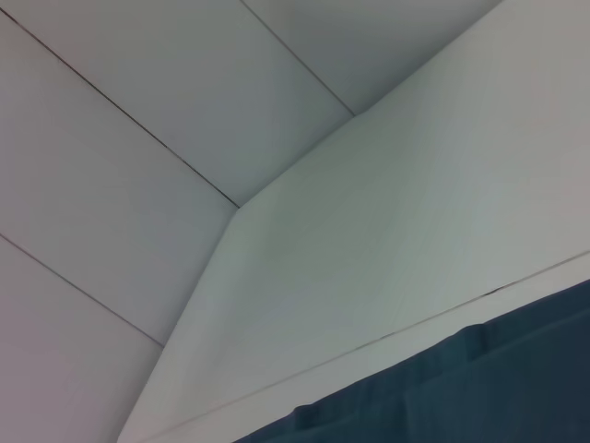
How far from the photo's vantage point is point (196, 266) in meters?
1.150

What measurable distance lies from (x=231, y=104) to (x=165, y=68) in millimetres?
133

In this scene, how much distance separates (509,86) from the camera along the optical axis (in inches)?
24.83

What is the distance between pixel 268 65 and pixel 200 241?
15.76 inches

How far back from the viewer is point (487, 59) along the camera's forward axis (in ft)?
2.395

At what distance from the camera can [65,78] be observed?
1.069 metres

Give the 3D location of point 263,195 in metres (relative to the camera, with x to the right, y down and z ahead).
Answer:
(-0.079, -0.062, 1.189)

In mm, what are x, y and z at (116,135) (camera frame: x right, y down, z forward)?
(-362, -176, 1111)

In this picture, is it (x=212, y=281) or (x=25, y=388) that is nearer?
(x=25, y=388)

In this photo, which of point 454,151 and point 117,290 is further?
point 117,290

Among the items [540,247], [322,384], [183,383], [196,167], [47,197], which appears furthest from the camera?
[196,167]

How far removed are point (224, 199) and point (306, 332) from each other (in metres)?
0.671

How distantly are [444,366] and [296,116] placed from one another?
0.712 meters

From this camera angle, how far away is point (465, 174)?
575 millimetres

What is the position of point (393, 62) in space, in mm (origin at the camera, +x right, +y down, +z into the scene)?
(155, -269, 934)

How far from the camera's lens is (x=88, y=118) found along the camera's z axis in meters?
1.081

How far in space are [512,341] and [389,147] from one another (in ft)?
1.508

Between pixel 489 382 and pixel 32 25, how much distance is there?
3.200 feet

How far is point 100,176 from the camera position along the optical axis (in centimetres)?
106.8

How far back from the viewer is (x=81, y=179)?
1044 millimetres

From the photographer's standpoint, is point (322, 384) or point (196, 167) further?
point (196, 167)

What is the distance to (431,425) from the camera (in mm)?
387

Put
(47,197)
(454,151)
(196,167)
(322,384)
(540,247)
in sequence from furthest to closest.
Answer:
(196,167), (47,197), (454,151), (322,384), (540,247)
